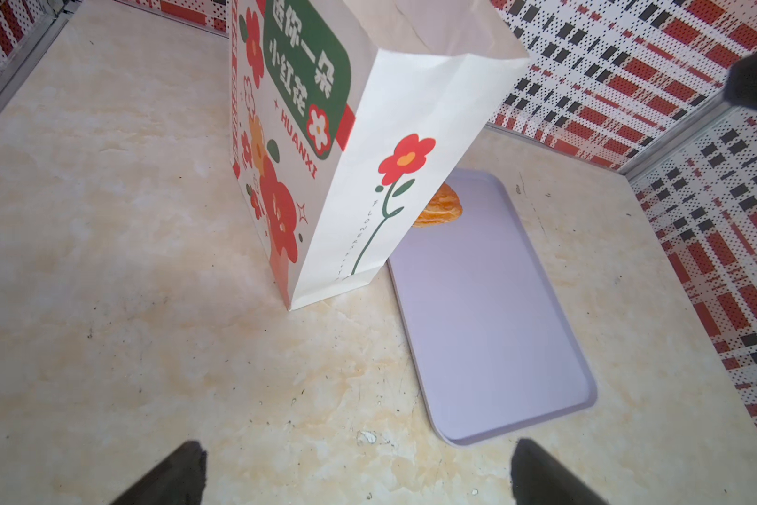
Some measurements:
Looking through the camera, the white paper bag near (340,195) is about twenty centimetres away.
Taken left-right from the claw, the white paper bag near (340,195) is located one centimetre to the left.
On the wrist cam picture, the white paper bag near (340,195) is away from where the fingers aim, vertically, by four centimetres up.
